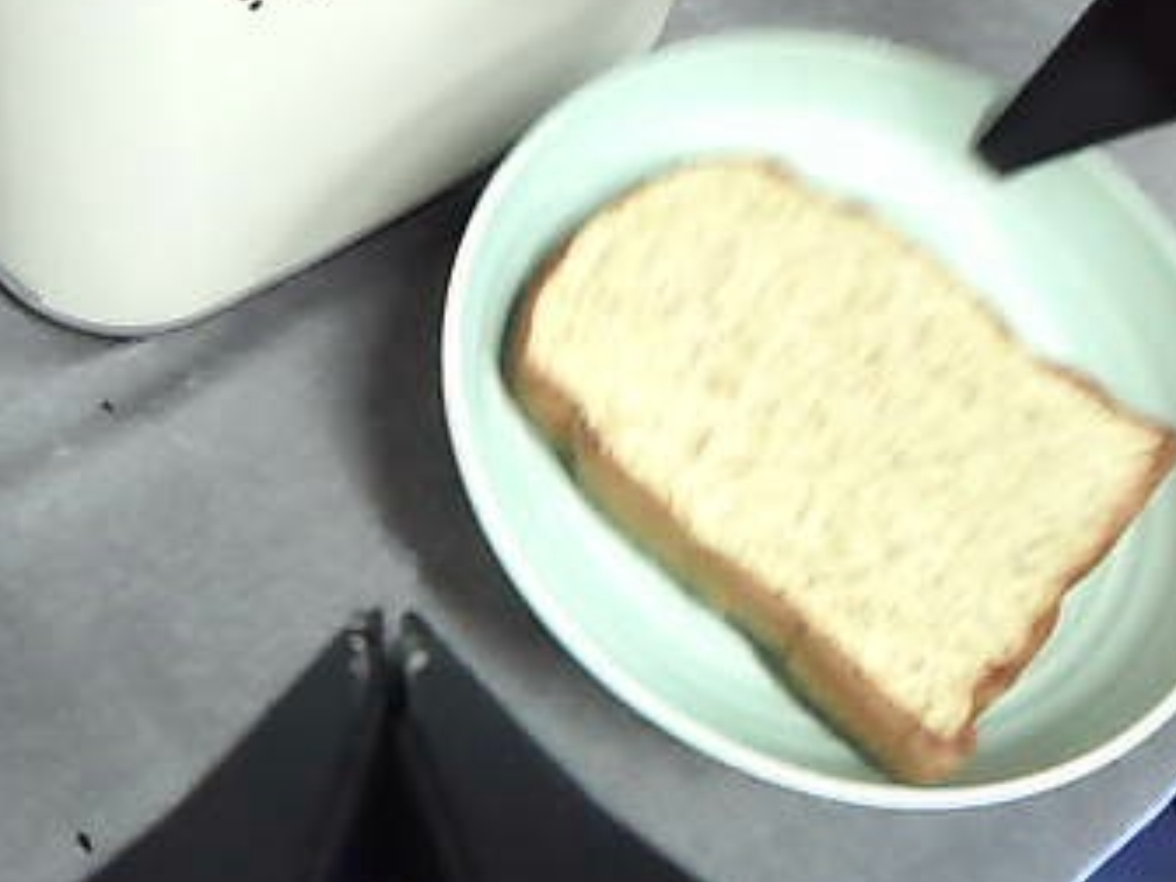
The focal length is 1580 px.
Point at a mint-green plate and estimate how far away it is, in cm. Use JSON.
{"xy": [1065, 246], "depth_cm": 44.1}
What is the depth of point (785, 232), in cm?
43.2
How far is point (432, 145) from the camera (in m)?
0.44
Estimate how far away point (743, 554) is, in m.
0.39
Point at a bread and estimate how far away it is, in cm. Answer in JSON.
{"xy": [761, 376], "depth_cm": 41.2}
